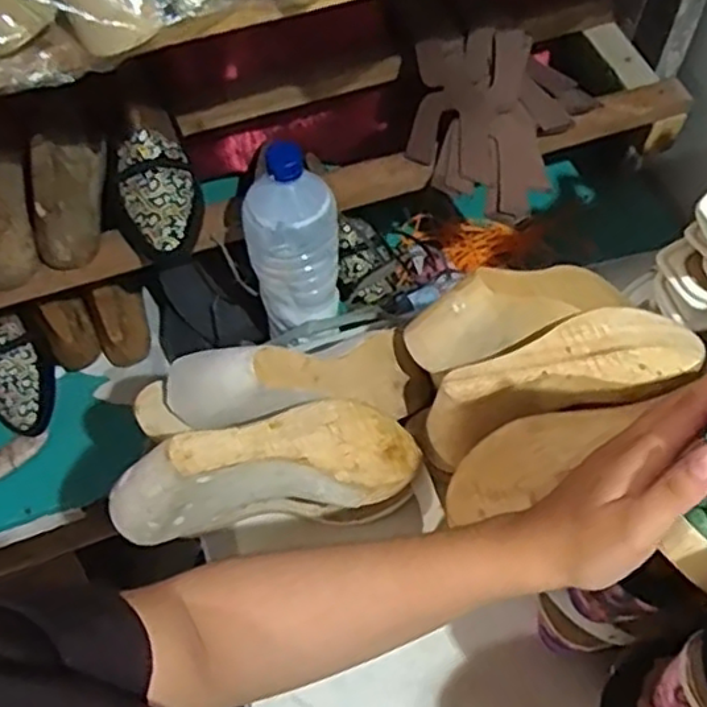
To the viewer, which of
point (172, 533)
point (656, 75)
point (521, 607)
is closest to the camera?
point (172, 533)

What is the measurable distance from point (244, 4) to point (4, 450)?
53.1 cm

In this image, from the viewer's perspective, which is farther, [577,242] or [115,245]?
[577,242]

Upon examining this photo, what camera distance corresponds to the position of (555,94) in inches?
32.58

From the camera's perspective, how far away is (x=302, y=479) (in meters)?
0.551

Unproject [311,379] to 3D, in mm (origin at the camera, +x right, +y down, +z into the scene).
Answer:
(-32, 20, 591)

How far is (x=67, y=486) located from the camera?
0.815 meters

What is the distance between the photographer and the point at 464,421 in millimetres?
594

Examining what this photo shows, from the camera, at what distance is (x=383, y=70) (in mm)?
882

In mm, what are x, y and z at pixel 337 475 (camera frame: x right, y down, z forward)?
(-12, 87, 554)

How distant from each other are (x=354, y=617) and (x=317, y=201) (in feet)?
1.275

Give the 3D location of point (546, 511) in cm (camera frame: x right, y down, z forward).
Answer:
(10.0, 8.2, 40.1)

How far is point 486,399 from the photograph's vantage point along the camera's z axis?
58.6 cm

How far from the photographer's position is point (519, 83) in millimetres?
805

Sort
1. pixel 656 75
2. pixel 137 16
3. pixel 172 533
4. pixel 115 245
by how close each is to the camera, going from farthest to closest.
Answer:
pixel 656 75 → pixel 115 245 → pixel 172 533 → pixel 137 16

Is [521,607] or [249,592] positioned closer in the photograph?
[249,592]

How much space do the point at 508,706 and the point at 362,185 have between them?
496 mm

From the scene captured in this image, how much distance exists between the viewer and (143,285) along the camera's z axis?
0.922 metres

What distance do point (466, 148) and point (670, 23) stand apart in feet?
0.944

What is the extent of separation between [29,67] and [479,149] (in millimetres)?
439

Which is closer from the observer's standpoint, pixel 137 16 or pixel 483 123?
pixel 137 16

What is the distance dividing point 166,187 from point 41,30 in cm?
22.0

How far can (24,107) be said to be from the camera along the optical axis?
843 mm
